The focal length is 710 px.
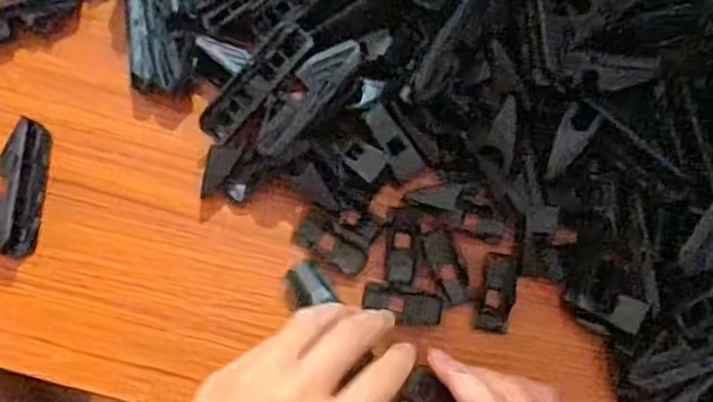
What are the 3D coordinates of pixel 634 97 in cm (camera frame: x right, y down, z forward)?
(14.2, -5.3, 36.1)

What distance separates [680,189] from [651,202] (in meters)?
0.015

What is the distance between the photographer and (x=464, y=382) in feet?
1.061

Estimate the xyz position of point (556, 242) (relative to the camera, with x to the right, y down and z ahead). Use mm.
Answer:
(105, 22, 369)

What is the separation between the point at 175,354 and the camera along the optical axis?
364 millimetres

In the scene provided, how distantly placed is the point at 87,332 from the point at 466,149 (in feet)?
0.720

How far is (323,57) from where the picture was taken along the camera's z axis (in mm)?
358

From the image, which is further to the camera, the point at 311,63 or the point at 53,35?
the point at 53,35

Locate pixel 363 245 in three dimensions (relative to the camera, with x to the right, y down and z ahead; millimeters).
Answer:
(4, 24, 376)

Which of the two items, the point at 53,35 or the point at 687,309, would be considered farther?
the point at 53,35

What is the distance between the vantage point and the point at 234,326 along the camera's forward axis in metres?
0.366

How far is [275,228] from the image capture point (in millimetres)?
380

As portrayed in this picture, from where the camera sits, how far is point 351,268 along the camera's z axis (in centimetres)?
37.4

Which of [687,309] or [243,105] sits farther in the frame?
[243,105]

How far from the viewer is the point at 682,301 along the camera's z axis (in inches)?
13.36

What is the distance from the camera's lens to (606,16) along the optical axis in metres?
0.358

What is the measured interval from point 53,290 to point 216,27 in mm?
165

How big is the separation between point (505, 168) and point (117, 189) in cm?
20.9

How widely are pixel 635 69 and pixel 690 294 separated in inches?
4.53

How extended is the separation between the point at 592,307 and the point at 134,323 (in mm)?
236

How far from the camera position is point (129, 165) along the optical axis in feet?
1.273
